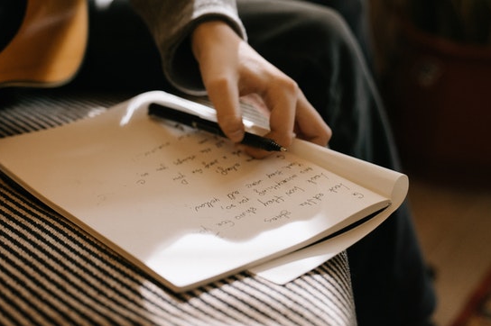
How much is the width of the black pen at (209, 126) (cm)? 0.9 centimetres
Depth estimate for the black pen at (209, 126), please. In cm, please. 78.6 centimetres
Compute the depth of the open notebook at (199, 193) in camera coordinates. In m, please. 0.719 metres
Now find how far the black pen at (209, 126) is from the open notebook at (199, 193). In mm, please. 89 millimetres
